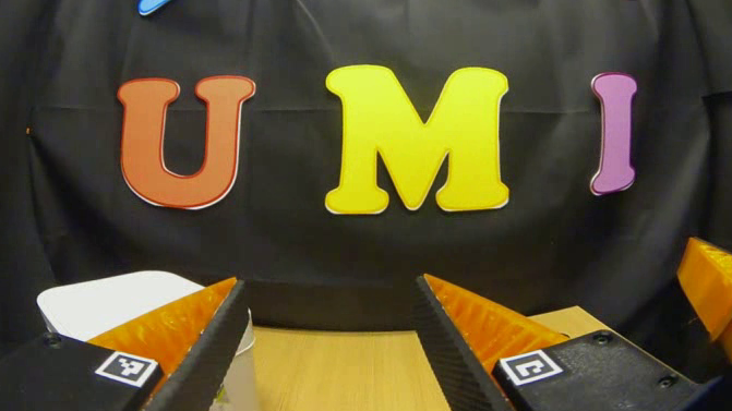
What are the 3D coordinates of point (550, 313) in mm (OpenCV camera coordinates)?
(451, 323, 742)

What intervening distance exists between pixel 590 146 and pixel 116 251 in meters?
1.059

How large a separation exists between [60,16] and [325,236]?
0.923 m

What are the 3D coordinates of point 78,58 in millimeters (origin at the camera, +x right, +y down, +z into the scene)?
(-688, -358, 545)

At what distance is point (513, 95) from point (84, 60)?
963 millimetres

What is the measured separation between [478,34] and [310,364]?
814 mm

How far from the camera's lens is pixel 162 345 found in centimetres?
8.3

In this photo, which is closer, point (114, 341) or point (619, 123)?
point (114, 341)

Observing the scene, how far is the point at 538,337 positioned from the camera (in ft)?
0.294

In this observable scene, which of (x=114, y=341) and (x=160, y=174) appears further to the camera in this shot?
(x=160, y=174)

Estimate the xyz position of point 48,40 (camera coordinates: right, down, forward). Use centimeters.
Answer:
(-80.5, -41.8, 50.3)

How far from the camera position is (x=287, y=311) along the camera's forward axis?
697 mm

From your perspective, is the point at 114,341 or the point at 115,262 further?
the point at 115,262

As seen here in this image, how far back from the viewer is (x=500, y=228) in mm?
631

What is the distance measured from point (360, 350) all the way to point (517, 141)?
1.861 feet

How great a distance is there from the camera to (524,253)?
0.655 meters

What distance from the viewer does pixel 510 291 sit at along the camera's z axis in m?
0.689

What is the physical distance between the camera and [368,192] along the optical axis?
62.4cm

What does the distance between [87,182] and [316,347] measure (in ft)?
2.117

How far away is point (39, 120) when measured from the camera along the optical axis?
1.766ft

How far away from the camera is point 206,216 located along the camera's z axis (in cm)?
62.8
